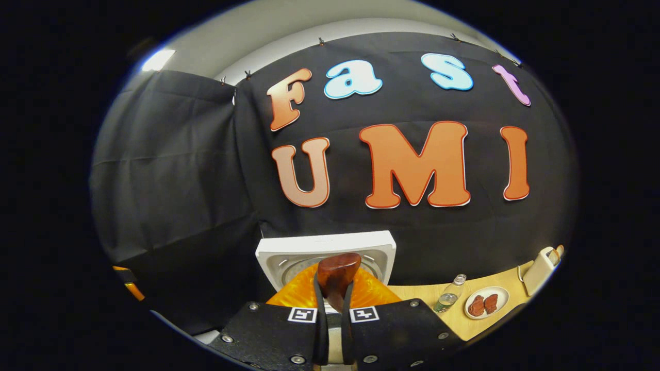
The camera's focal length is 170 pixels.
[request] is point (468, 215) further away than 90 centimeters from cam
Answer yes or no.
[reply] no
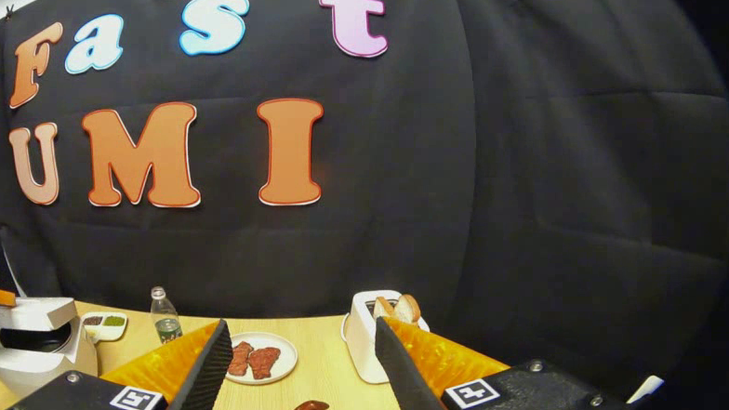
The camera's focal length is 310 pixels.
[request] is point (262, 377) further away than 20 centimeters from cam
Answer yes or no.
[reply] yes
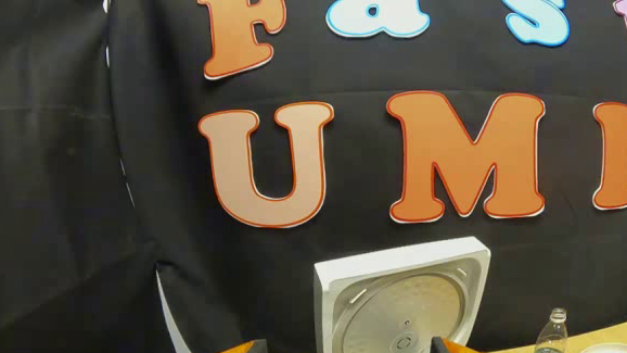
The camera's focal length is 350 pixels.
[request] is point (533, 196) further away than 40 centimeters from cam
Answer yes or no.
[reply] yes
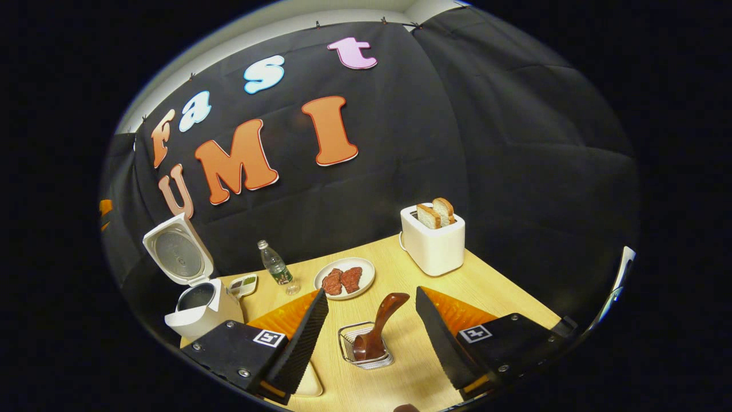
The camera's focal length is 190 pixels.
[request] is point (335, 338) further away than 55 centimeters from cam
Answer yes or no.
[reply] no
